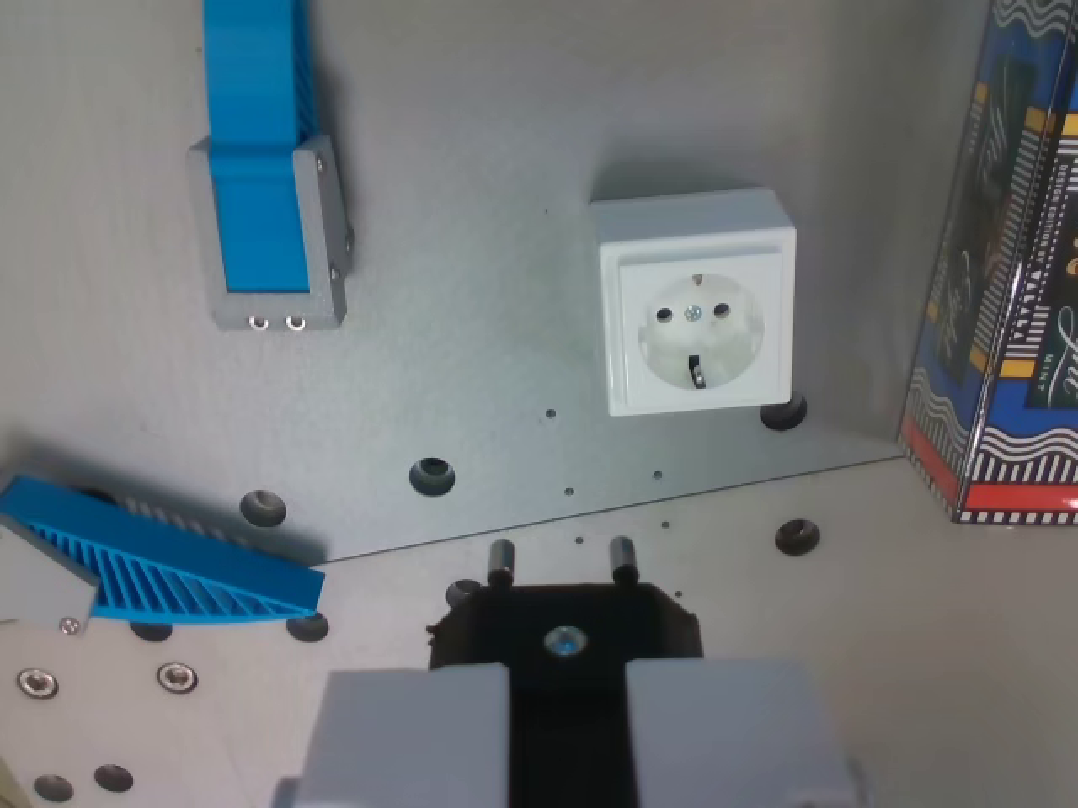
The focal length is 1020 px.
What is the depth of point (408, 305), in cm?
37.4
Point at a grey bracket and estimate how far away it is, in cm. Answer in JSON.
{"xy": [320, 307], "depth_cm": 33.1}
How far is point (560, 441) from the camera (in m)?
0.401
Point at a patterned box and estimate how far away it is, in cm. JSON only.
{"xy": [989, 421], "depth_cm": 33.0}
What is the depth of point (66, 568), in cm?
38.1
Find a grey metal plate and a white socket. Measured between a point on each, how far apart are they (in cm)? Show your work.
Grey metal plate: pixel (480, 116), depth ≈ 34.2 cm
White socket: pixel (698, 268), depth ≈ 31.4 cm
Gap across the image ≈ 8.8 cm
Depth gap = 34.2 − 31.4 = 2.8 cm
Straight-line distance = √(gap across the image² + depth gap²) = √(8.8² + 2.8²) = 9.2 cm
